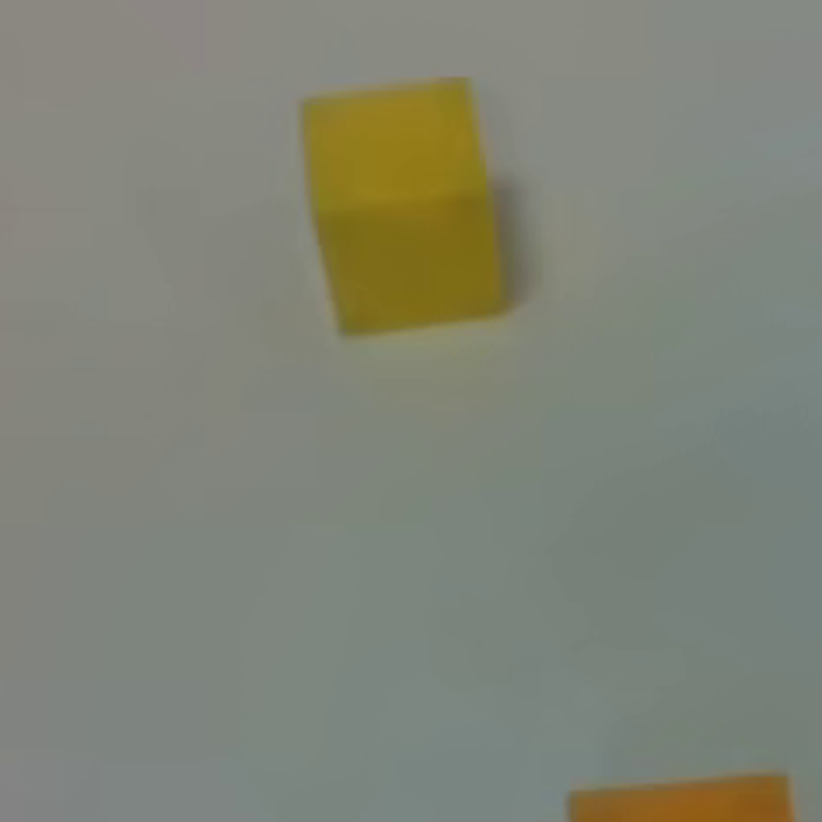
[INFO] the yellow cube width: 4.0 cm
